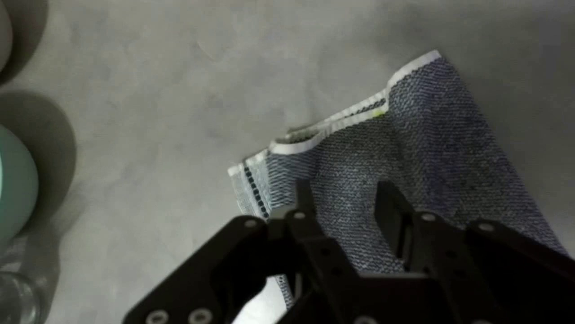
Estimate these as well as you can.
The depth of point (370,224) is 29.8 cm.
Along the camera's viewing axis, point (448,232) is 11.5 cm out.
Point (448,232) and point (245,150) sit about 24.7 cm from each other.
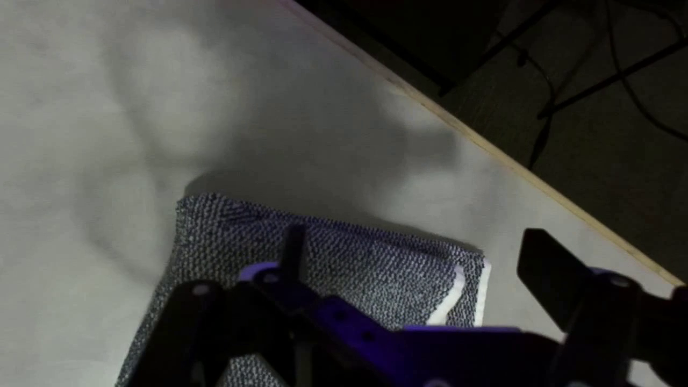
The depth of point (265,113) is 27.9 cm.
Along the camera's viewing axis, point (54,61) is 24.3 cm out.
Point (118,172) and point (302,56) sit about 14.8 cm from each other.
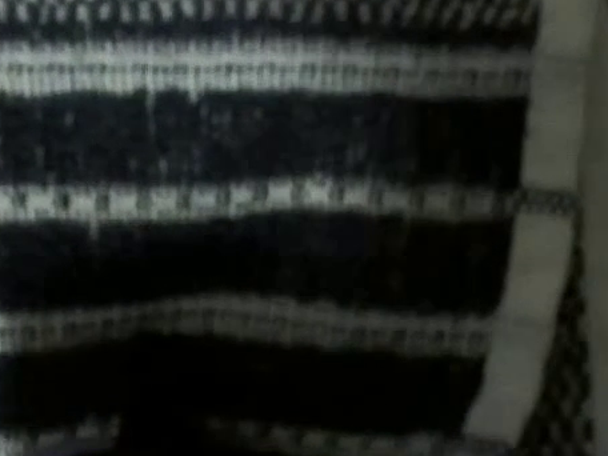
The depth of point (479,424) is 14.8 cm.
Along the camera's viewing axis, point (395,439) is 14.8 cm out.
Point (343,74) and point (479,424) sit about 5.7 cm from each other.
